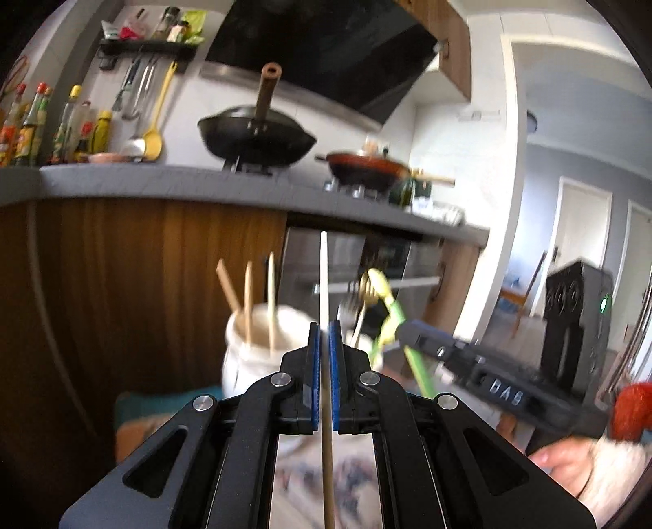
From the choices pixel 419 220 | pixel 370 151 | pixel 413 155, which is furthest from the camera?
pixel 413 155

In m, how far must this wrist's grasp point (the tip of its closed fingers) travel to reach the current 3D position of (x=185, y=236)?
0.322

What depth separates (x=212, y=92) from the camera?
0.693m

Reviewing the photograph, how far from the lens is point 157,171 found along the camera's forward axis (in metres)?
0.270

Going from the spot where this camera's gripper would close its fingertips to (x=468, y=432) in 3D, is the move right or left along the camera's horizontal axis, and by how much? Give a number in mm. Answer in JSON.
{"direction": "right", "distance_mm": 40}

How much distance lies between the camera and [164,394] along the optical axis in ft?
1.287

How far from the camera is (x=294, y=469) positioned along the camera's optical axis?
20.7cm

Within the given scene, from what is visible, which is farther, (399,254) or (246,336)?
(399,254)

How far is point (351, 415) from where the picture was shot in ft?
0.213

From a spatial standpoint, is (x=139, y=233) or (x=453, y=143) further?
(x=453, y=143)

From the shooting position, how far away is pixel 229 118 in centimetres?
48.8

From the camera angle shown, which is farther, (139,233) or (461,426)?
(139,233)

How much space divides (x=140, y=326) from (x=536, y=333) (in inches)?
131.06

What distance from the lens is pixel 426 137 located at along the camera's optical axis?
4.164ft

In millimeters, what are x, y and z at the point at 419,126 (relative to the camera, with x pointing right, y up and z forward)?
(576, 882, 1302)

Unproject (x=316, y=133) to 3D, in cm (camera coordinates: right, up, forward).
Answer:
(-4.6, 60.5, 100.5)

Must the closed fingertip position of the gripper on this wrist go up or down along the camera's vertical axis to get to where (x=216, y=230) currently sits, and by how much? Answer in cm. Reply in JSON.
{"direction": "up", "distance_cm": 9.6}

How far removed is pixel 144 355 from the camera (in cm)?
35.2

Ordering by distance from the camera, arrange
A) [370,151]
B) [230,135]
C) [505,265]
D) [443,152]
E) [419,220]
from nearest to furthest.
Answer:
[230,135] → [419,220] → [370,151] → [505,265] → [443,152]

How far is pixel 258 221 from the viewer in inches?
16.33

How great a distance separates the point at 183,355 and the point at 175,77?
3.017ft

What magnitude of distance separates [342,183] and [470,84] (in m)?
1.044

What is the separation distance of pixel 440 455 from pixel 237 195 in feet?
1.250

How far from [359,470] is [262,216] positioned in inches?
15.97

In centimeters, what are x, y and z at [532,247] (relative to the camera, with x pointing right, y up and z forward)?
(270.7, 28.3, 245.9)

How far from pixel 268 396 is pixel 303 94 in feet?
3.581

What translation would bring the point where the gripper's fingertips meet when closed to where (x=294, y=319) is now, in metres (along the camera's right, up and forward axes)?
(-0.032, -0.015, 0.114)
